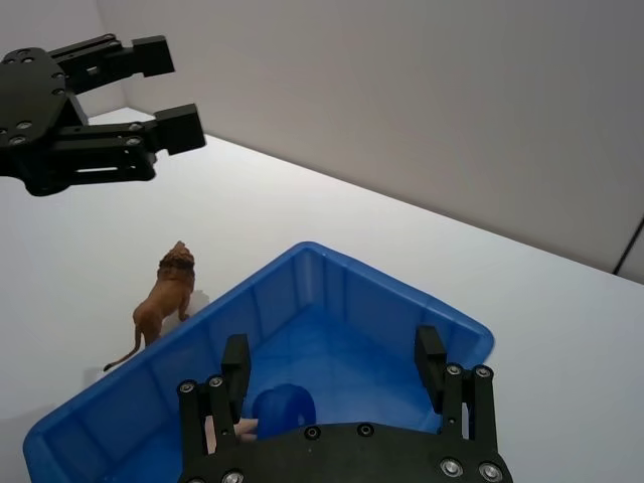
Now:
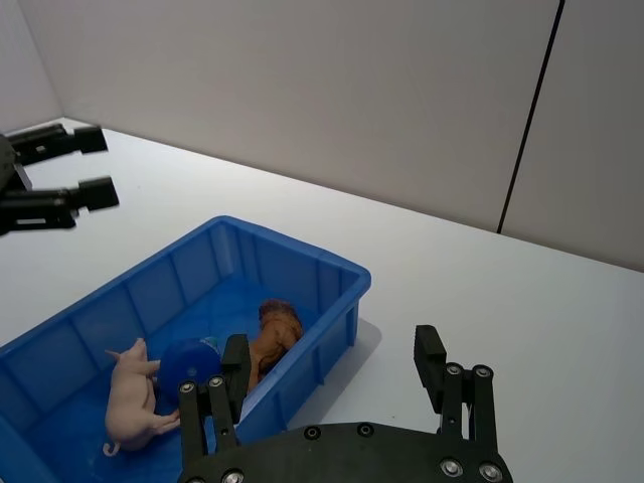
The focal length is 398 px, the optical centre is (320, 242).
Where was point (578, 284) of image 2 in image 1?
out of view
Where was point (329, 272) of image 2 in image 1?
[438, 324]
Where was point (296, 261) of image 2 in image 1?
[395, 304]
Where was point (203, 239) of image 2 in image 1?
[286, 268]
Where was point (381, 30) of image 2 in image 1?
[500, 32]
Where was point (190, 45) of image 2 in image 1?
[268, 39]
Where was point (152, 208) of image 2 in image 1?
[219, 215]
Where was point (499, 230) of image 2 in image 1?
[616, 271]
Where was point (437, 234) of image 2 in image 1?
[541, 271]
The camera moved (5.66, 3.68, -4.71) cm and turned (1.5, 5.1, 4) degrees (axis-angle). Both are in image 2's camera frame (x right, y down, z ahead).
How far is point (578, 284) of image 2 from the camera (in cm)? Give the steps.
Same point in image 1: out of view, so can't triangulate
Depth ≈ 41.0 cm
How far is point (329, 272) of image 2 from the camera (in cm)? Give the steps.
Same point in image 1: (438, 324)
Lens distortion: small
Corrected for the turn = (438, 324) rotated by (-1.5, -5.1, -4) degrees = (407, 326)
Shift in x = 407 - 329 = 78 px
Pixels from centre = 407 - 320 = 87 px
Depth = (focal length × move right - pixels from centre × move ahead) / shift = (398 × 5.66 - 87 × (-4.71)) / 78 = (2252.68 - (-409.77)) / 78 = 2662.45 / 78 = 34.1 cm
